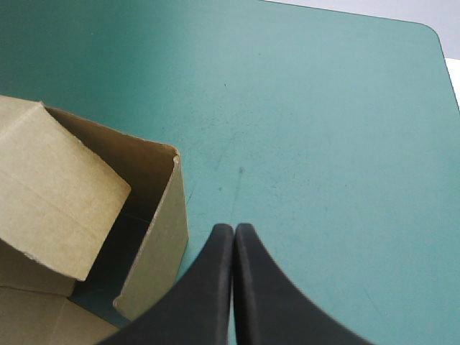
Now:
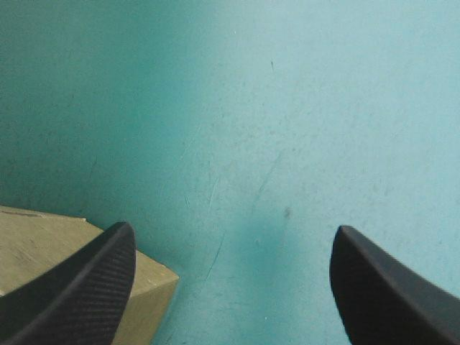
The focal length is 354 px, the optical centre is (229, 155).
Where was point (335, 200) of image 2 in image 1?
[273, 162]
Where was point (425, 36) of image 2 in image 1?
[318, 75]
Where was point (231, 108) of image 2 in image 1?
[198, 108]
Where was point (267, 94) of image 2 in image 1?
[223, 101]
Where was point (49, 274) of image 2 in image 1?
on the gripper
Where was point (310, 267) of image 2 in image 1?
[260, 203]
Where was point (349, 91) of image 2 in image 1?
[276, 101]
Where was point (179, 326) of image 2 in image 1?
hidden
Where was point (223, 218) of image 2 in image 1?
[194, 174]
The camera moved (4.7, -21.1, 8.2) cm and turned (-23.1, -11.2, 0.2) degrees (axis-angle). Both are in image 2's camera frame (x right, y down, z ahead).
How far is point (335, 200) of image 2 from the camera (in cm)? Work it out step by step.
In image 1: (273, 162)
Lens distortion: small
Without the rotation = (273, 162) rotated by (23.1, 11.2, -0.2) degrees = (353, 8)
Shift in y = 8 - 200 = -192 px
Pixels from centre = 8 - 155 = -147 px
Depth = (focal length * move down - pixels from centre * move ahead) / shift = (354 * (-21.1) - (-147) * 8.2) / (-192) = (-7469.4 - (-1205.4)) / (-192) = -6264 / (-192) = 32.6 cm
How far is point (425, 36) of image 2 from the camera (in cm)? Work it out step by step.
In image 1: (318, 75)
Lens distortion: small
Without the rotation = (318, 75) rotated by (23.1, 11.2, -0.2) degrees = (426, -117)
Shift in y = -117 - 36 = -153 px
Pixels from centre = -117 - 155 = -272 px
Depth = (focal length * move down - pixels from centre * move ahead) / shift = (354 * (-21.1) - (-272) * 8.2) / (-153) = (-7469.4 - (-2230.4)) / (-153) = -5239 / (-153) = 34.2 cm
